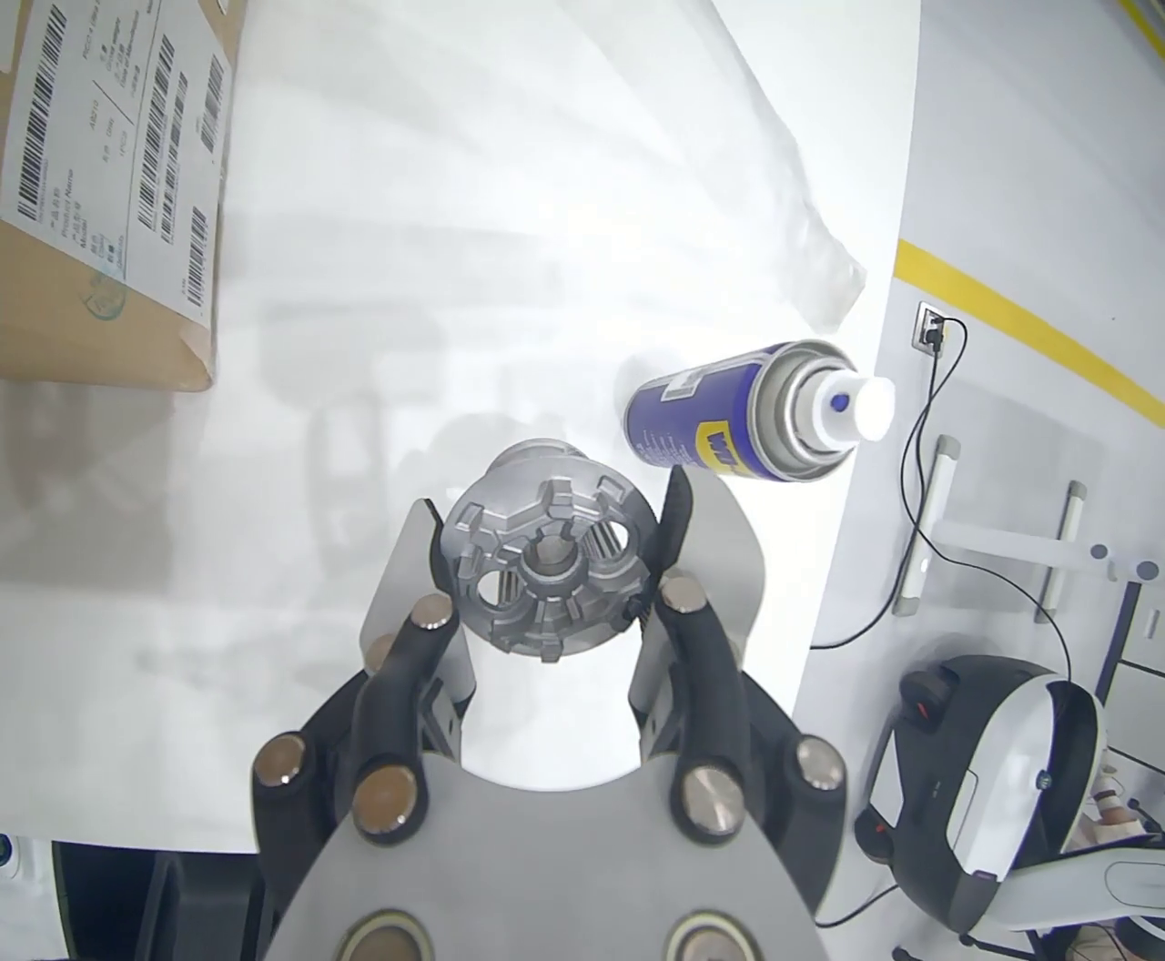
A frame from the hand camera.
the can seen at (727, 423) distance to camera: 13.9 cm
required jaw opening for the hub seen at (547, 582): 5.2 cm
real distance the hub seen at (547, 582) to the can seen at (727, 423): 7.8 cm
the hub seen at (547, 582) range from camera: 10.6 cm
